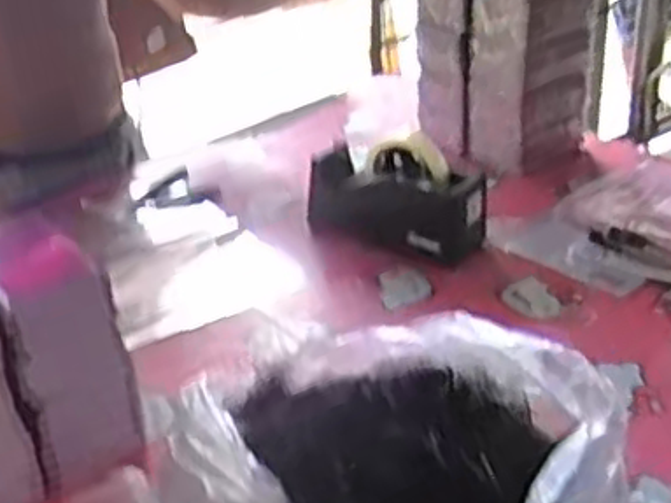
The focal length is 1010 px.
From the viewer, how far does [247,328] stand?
3.402 feet

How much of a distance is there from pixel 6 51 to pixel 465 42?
594 mm

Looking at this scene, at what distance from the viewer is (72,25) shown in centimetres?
134.7

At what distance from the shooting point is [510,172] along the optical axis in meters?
1.286

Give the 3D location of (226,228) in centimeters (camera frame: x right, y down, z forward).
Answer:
(-12.8, -2.7, 118.8)

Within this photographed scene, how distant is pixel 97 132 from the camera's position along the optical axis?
4.632 feet

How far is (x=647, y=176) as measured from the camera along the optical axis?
1.310 m

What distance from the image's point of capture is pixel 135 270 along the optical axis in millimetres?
1147

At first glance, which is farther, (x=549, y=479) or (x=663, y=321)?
(x=663, y=321)

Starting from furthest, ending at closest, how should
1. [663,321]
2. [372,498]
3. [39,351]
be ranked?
1. [663,321]
2. [39,351]
3. [372,498]

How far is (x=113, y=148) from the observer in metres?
1.432

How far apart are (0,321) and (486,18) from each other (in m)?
0.747

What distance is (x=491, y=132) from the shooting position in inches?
52.09

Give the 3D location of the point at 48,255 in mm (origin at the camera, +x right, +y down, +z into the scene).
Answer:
(-225, 2, 790)

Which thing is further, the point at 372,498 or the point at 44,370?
the point at 44,370

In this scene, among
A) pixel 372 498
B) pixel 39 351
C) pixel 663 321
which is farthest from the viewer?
pixel 663 321

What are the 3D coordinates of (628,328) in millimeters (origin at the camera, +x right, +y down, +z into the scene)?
(292, 77, 1017)

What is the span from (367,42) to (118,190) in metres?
1.260

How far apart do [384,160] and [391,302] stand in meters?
0.163

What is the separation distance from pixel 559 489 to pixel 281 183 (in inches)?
27.64

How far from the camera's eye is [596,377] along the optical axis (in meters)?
0.758

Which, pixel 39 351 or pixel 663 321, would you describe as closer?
pixel 39 351

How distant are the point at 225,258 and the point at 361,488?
491 millimetres
